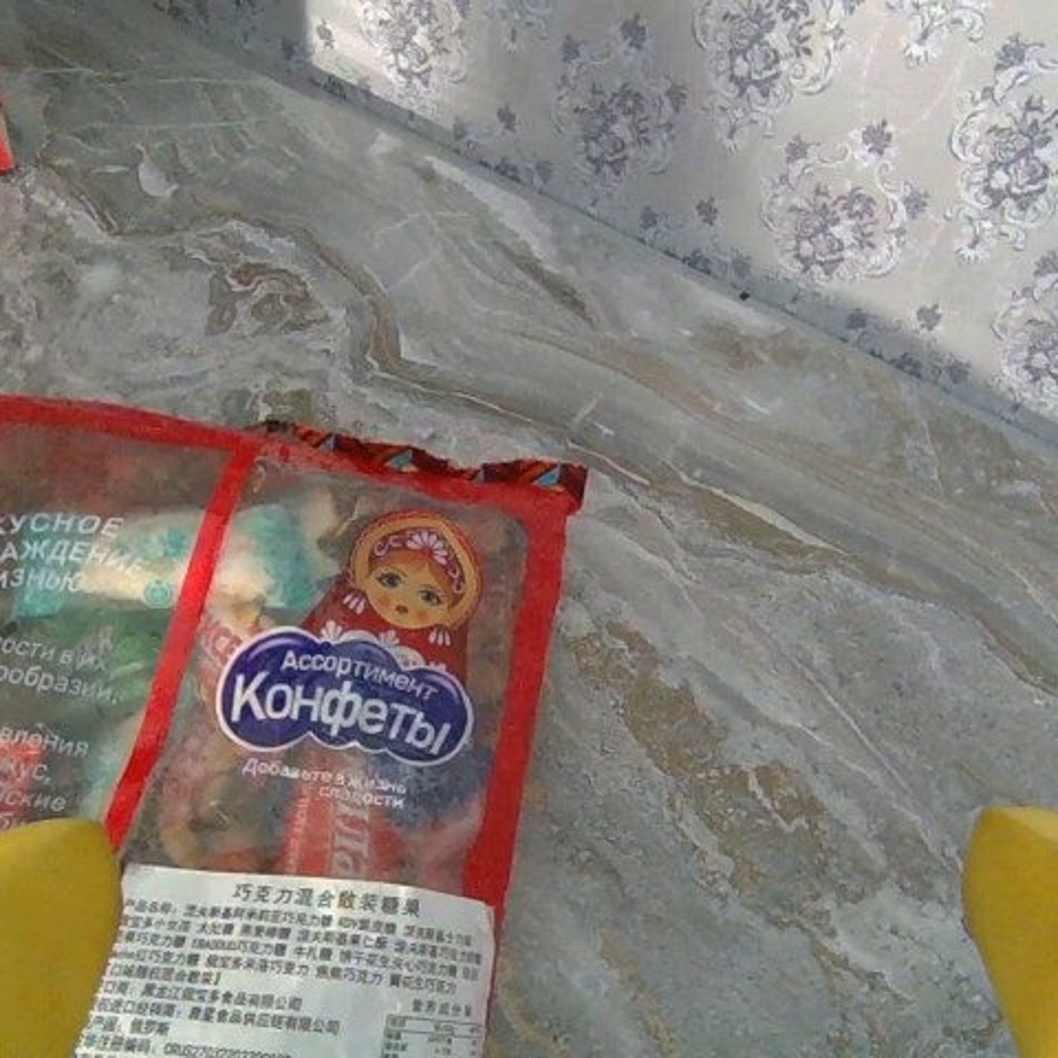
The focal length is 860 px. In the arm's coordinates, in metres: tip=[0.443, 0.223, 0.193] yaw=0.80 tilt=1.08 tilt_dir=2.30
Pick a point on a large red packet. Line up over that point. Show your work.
Large red packet: pixel (254, 649)
Going straight down, the gripper lands at: (467, 1015)
Error right in the image ≈ -0.062 m
Error up in the image ≈ 0.086 m
Image right, in the arm's axes = (cos(yaw), sin(yaw)) = (cos(0.80), sin(0.80)) = (0.697, 0.717)
Image up, in the arm's axes = (-sin(yaw), cos(yaw)) = (-0.717, 0.697)
Move = error right · image right + error up · image up = -0.062 · (0.697, 0.717) + 0.086 · (-0.717, 0.697) = (-0.105, 0.015) m
Target = tip + move = (0.443, 0.223) + (-0.105, 0.015) = (0.338, 0.238) m
Length of the move = √((-0.105)² + 0.015²) = 0.106 m
Already lined up (within 0.02 m)? 0.106 ≥ 0.02, so no
